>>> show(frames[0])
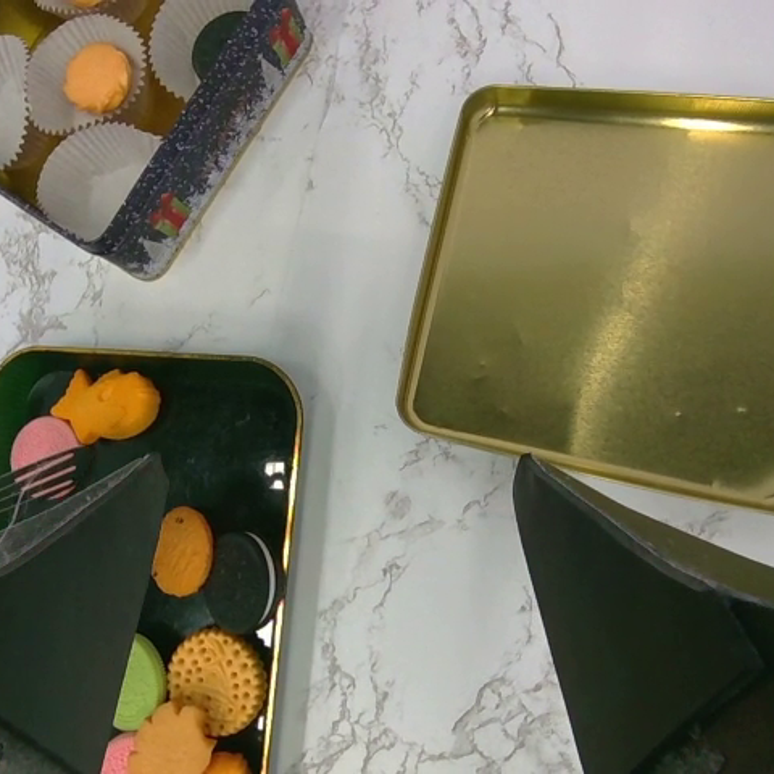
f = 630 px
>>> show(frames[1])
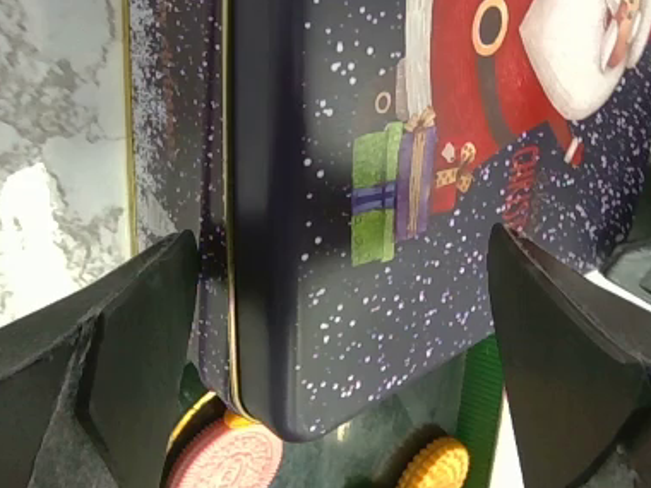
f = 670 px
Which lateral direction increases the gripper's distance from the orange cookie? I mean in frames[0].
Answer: right
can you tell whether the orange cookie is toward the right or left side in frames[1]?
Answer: right
